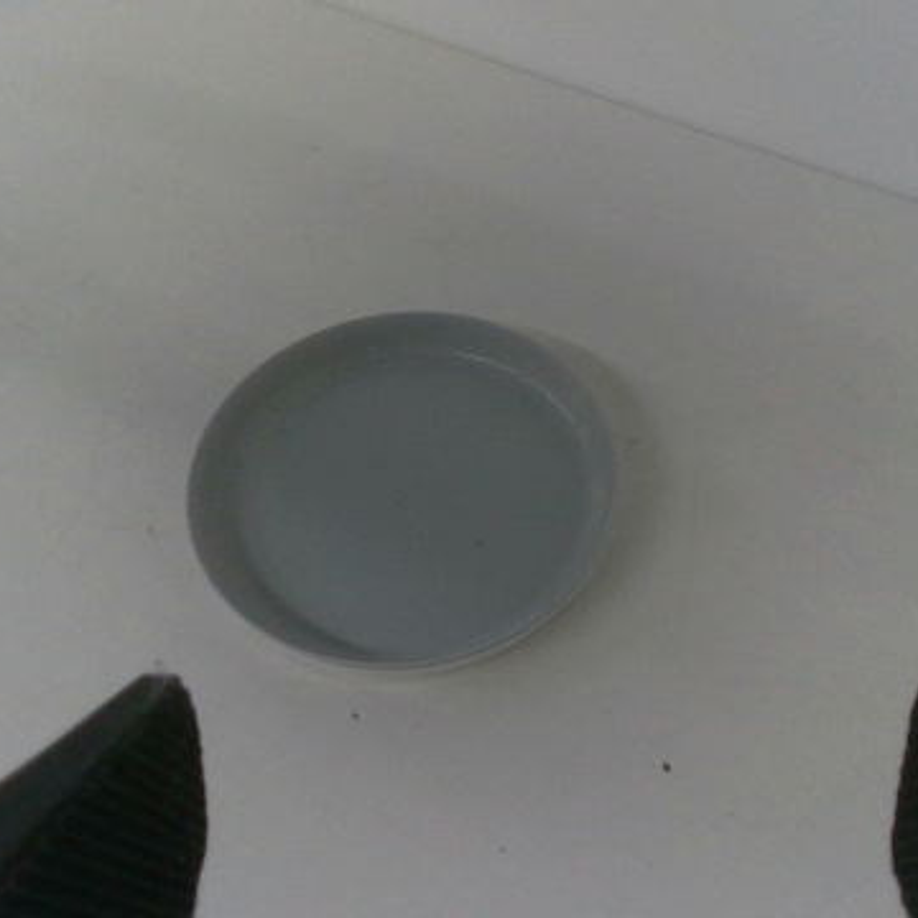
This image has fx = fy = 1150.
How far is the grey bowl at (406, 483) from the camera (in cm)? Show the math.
True size ≈ 18.5 cm
Edge pixels: (189, 490), (618, 490)
Size in pixels = 618 − 189 = 429 px
Distance from the camera = focal length × true size ÷ size in pixels = 1150 × 18.5 ÷ 429 = 49.6 cm
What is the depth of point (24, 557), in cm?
51.0
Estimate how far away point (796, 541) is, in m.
0.489
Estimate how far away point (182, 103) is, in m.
0.683
